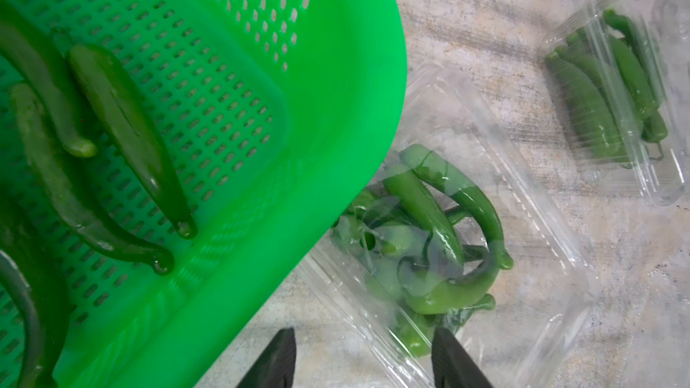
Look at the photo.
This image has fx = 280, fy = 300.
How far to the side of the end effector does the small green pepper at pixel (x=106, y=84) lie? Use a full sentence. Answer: With respect to the gripper tips, the lateral displacement of the small green pepper at pixel (x=106, y=84) is 125 mm left.
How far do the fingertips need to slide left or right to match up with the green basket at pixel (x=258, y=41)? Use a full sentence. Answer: The side-to-side move that centers the gripper on the green basket is 63 mm left.
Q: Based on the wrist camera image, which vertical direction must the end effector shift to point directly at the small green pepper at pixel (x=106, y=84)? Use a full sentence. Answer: To point straight at the small green pepper at pixel (x=106, y=84), the robot's hand shifts in its camera picture up.
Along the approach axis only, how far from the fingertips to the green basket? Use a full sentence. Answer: The forward offset of the green basket from the gripper's fingertips along the approach axis is 119 mm.
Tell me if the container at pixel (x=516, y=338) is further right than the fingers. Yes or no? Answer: Yes
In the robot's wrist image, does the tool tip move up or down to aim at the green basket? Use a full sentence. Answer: In my own camera frame, to point at the green basket I have to go up.
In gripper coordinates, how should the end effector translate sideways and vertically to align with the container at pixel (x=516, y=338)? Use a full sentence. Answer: In the gripper's frame, pointing the fingers straight at the container at pixel (x=516, y=338) calls for a shift of 126 mm right and 120 mm down.
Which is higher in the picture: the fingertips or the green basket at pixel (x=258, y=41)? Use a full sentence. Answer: In the picture, the green basket at pixel (x=258, y=41) appears higher than the fingertips.
